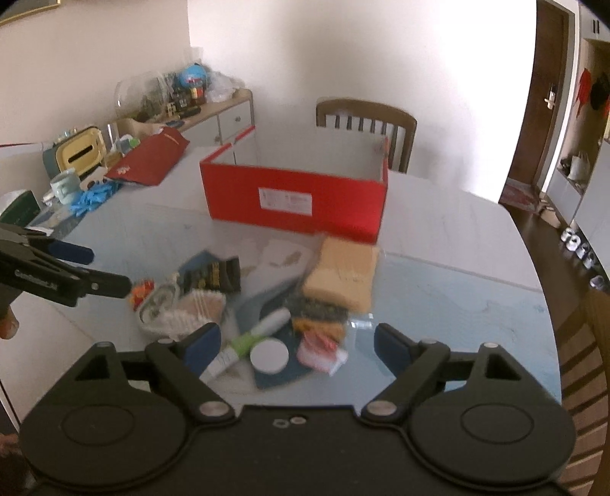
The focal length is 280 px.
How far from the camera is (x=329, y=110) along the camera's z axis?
1.120 metres

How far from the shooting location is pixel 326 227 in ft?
1.350

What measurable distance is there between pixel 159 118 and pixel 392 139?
0.982 m

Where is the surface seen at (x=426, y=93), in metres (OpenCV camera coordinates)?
(0.533, -0.699, 0.954)

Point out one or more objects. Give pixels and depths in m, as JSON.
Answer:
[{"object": "round white lid", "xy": [269, 357], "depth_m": 0.272}, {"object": "small red-and-white packet", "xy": [318, 349], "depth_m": 0.263}, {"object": "tan sponge block", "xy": [343, 275], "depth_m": 0.336}, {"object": "wooden chair", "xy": [366, 115], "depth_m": 1.089}, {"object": "white-and-green tube", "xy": [252, 338], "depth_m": 0.282}]

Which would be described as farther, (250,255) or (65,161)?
(65,161)

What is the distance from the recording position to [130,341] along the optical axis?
0.953ft

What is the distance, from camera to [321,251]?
37.2cm

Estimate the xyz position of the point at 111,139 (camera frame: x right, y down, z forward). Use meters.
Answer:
(-0.535, -0.343, 0.625)

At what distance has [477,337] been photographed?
11.33 inches

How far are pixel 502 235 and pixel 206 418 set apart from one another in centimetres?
56.2

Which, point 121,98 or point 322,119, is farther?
point 322,119

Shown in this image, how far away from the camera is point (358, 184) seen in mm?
347

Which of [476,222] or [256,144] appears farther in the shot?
[256,144]

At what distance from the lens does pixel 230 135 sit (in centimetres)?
114.0

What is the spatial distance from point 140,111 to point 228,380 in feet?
3.523

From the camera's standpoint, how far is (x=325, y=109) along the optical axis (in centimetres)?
112.0

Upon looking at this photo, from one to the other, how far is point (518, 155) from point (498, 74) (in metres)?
1.945
